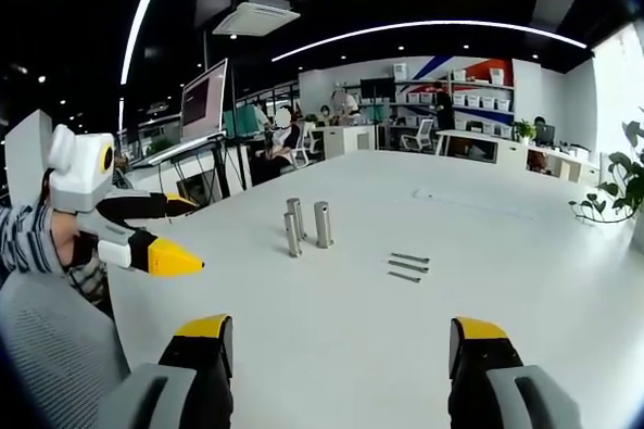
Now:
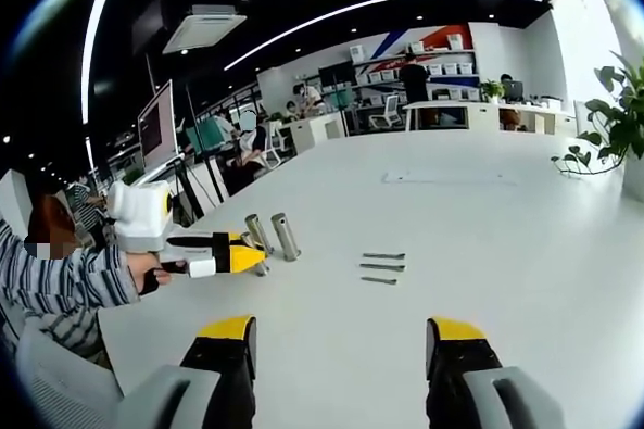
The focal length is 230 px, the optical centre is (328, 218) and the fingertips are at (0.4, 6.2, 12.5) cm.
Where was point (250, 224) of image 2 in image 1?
[291, 206]
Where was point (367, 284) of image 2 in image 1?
[393, 279]
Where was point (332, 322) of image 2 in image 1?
[359, 305]
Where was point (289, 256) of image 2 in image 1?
[321, 244]
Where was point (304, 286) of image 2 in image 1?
[335, 271]
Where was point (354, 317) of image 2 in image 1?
[380, 304]
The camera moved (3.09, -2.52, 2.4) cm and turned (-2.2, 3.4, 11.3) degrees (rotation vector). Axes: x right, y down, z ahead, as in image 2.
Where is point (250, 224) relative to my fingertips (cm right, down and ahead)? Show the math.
Same point in image 1: (291, 206)
Lens distortion: too large to triangulate
Depth: about 30.2 cm
Right of the camera: about -10.7 cm
Down from the camera: about 0.8 cm
From the fingertips = (right, down, depth) - fingertips = (-10.7, 0.8, 30.2) - (0.4, 6.2, 12.5) = (-11.1, -5.4, 17.7) cm
Would the fingertips close on that exact spot? no
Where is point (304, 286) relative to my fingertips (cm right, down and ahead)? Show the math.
Same point in image 1: (335, 271)
Lens distortion: small
Without the rotation = (335, 271) rotated by (2.2, -3.4, -11.3) degrees = (331, 261)
Shift in x = 331 - 304 = 27 px
Pixels from centre = 331 - 328 = 3 px
Depth = (focal length * move right - pixels from centre * move ahead) / shift = (230 * 3.09 - 3 * 2.4) / 27 = (710.7 - 7.2) / 27 = 703.5 / 27 = 26.1 cm
Right of the camera: about -2.8 cm
Down from the camera: about 7.9 cm
From the fingertips = (right, down, depth) - fingertips = (-2.8, 7.9, 26.1) - (0.4, 6.2, 12.5) = (-3.2, 1.7, 13.6) cm
Would the fingertips close on that exact spot? no
